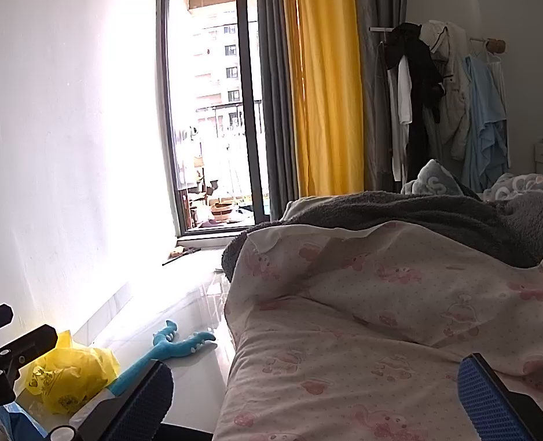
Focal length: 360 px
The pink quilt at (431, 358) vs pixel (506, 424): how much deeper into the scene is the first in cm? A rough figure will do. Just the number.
32

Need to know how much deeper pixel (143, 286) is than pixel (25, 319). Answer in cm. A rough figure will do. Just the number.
94

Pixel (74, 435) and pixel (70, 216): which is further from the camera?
pixel (70, 216)

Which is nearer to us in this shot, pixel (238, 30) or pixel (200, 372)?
pixel (200, 372)

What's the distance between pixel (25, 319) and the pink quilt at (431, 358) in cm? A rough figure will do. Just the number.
123

